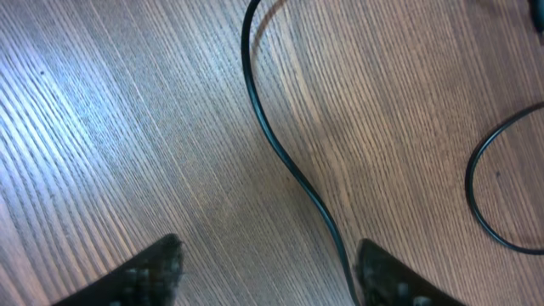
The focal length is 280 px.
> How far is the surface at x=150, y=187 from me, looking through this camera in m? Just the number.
0.164
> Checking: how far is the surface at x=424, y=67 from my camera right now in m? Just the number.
0.161
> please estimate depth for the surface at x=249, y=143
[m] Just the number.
0.162
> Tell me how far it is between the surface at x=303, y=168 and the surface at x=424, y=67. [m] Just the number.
0.093
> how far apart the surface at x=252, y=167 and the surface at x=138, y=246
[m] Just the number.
0.087
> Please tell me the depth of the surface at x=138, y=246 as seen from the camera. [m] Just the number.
0.169
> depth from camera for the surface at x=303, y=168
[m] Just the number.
0.166
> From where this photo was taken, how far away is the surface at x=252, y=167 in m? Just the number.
0.165
